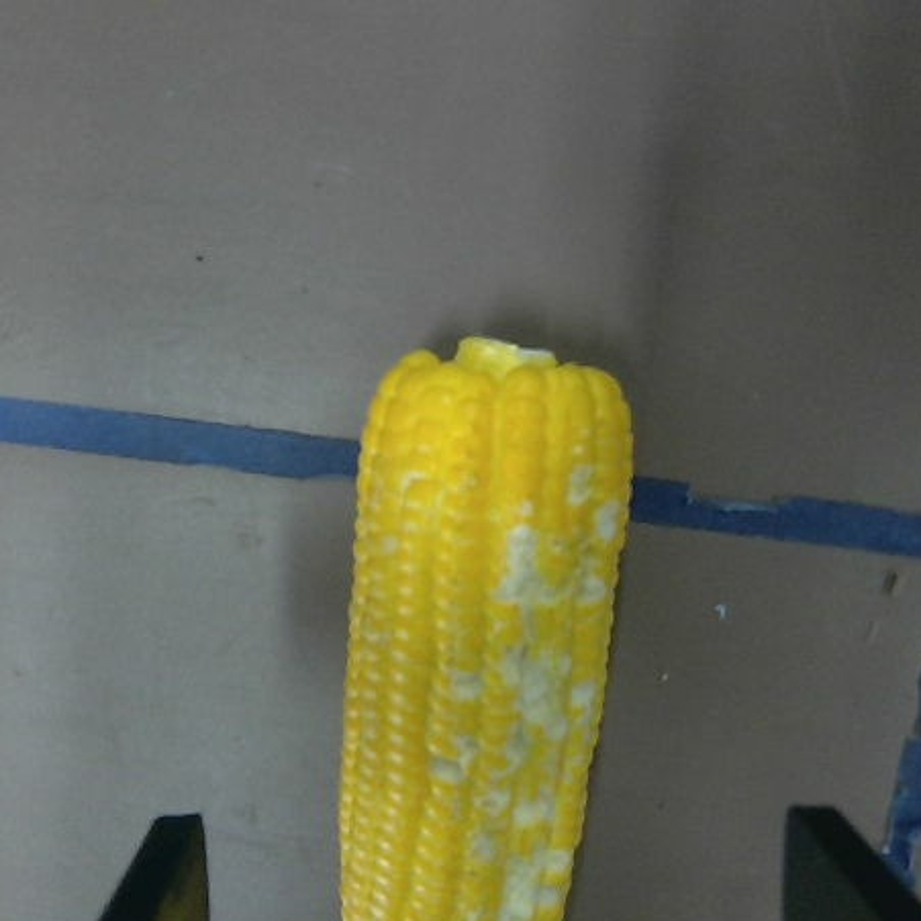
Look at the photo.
Operator: Which direction along the image's vertical axis must the gripper shift to point at the corn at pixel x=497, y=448?
Robot: In the picture, up.
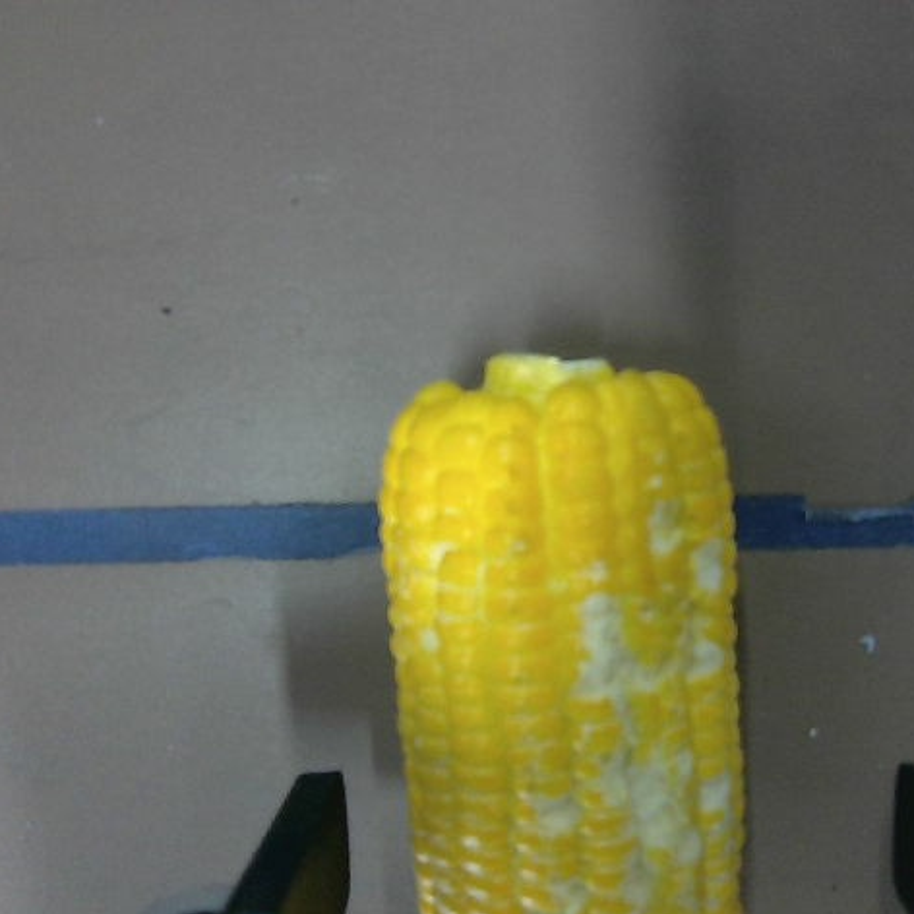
Operator: Which direction along the image's vertical axis must the gripper shift to point at the corn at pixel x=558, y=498?
Robot: In the picture, up.
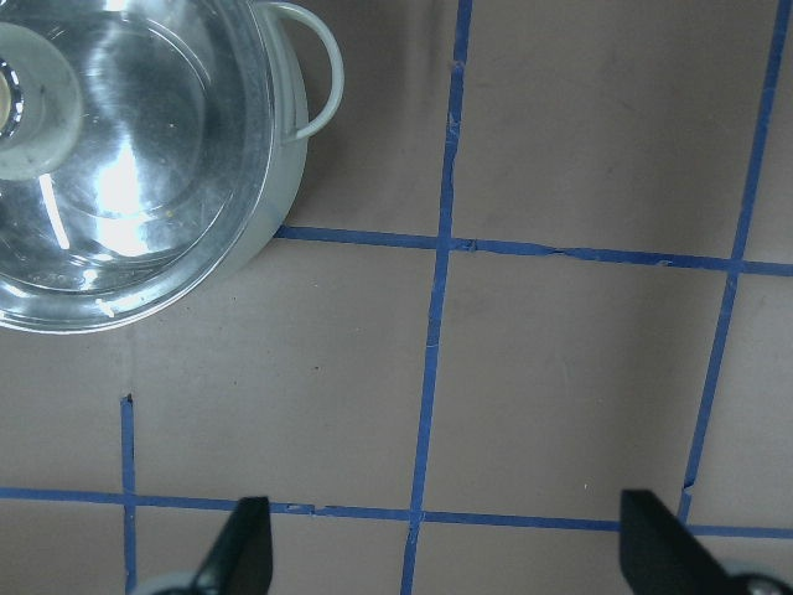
Operator: Which direction along the image's vertical axis must the gripper shift to point at the lid?
Robot: In the picture, up.
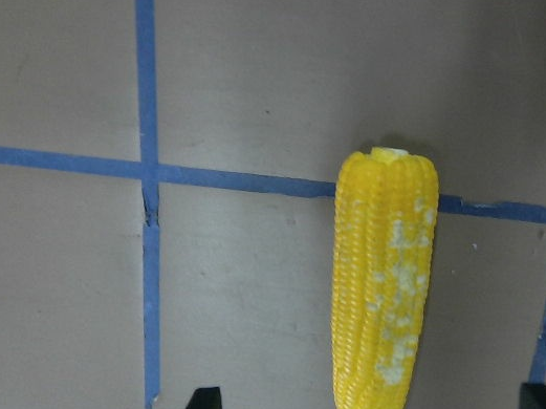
Operator: Which direction along the image's vertical axis must the gripper shift to point at the corn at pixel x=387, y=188?
Robot: In the picture, up.
